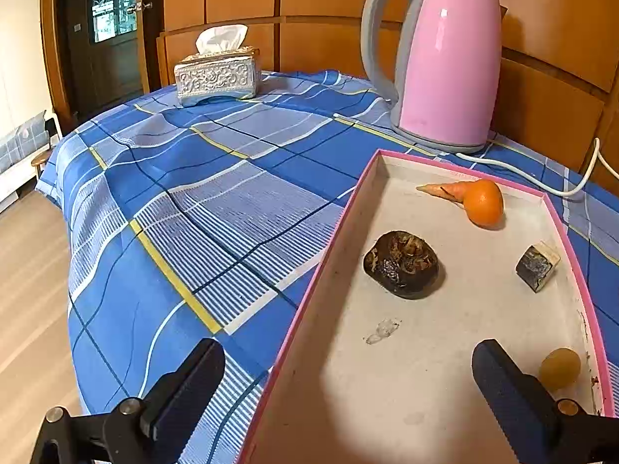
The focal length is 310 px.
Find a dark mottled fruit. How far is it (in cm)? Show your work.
Location: (402, 263)
Endpoints: (376, 241), (432, 287)
Size in pixels = √((432 − 376)² + (287 − 241)²) = 72 px
Physical size ≈ 4.8 cm
Distance from the camera = focal length × physical size / size in pixels = 310 × 4.8 / 72 = 20.7 cm
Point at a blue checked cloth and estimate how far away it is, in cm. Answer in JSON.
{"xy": [190, 182], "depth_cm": 29.1}
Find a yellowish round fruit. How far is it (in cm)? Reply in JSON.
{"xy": [559, 367], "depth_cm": 14.1}
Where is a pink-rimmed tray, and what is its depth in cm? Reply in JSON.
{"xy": [582, 282], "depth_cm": 18.0}
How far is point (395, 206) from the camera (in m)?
0.28
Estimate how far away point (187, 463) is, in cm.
12.6
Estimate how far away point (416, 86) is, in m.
0.34
